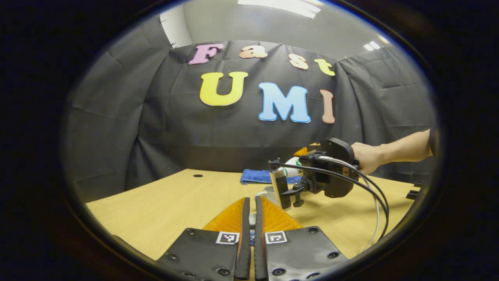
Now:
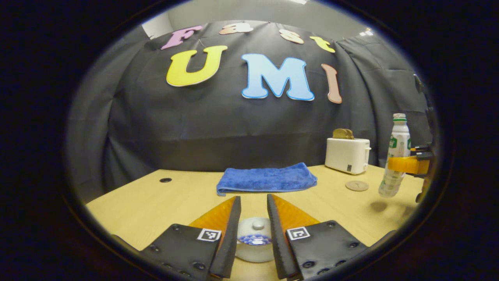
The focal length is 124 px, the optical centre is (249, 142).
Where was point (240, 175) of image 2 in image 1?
[255, 173]
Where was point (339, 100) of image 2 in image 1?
[332, 121]
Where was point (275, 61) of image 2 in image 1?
[284, 89]
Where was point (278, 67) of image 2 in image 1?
[285, 95]
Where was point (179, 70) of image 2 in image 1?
[210, 90]
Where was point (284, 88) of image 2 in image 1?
[289, 113]
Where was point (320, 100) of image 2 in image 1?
[316, 121]
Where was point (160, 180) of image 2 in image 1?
[194, 175]
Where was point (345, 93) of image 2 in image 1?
[339, 113]
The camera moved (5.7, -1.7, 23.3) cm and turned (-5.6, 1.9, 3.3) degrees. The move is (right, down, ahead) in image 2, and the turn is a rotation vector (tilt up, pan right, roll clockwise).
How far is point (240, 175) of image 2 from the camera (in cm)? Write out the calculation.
Same point in image 1: (255, 173)
Lens distortion: too large to triangulate
Depth ≈ 47.3 cm
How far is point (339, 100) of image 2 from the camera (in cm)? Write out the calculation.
Same point in image 1: (332, 121)
Lens distortion: too large to triangulate
Depth ≈ 59.7 cm
